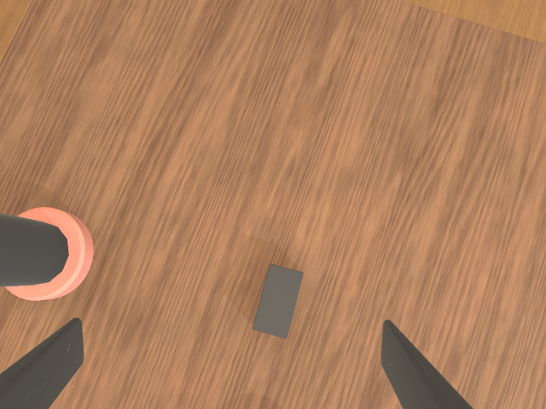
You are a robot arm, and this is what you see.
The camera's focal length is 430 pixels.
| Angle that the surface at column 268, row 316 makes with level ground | 0 degrees |
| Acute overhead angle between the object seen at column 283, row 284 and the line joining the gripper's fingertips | 76 degrees |
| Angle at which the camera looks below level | 80 degrees |
